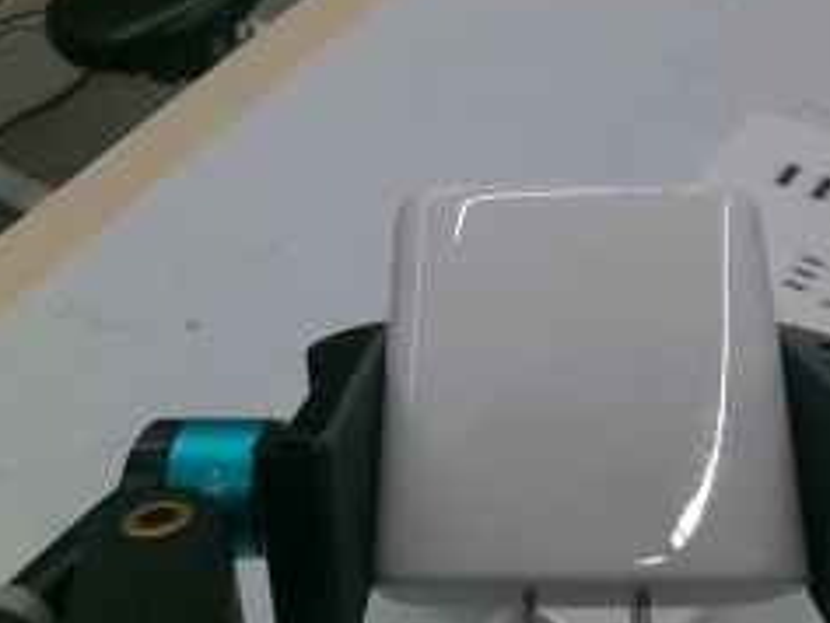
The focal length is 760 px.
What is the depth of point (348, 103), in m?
0.399
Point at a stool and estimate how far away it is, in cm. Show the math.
Location: (145, 15)
Opposite edges: (47, 19), (243, 19)
Apparent size = 243 - 47 = 196 px
True size ≈ 25.7 cm
Depth = focal length * true size / apparent size = 760 * 25.7 / 196 = 99.7 cm
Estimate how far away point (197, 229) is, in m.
0.359
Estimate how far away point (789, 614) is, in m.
0.224
